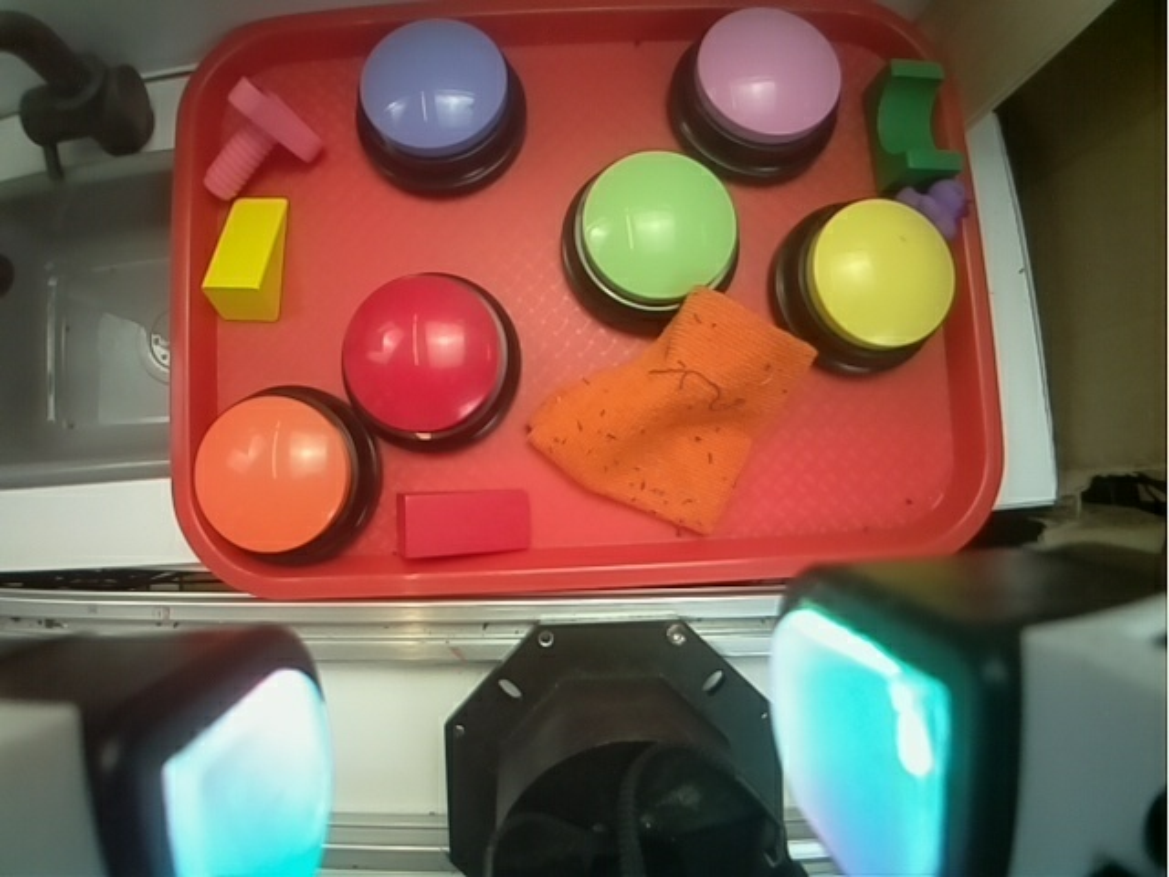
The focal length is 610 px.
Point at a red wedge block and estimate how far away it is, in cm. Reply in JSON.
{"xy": [466, 523], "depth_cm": 28.9}
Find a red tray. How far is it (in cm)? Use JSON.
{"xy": [950, 485], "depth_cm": 29.8}
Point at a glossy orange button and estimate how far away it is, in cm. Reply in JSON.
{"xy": [274, 474], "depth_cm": 26.9}
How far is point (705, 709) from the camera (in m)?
0.271
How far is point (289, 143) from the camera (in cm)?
30.0
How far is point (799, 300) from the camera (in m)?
0.286
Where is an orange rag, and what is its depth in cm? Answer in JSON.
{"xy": [676, 410], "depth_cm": 26.8}
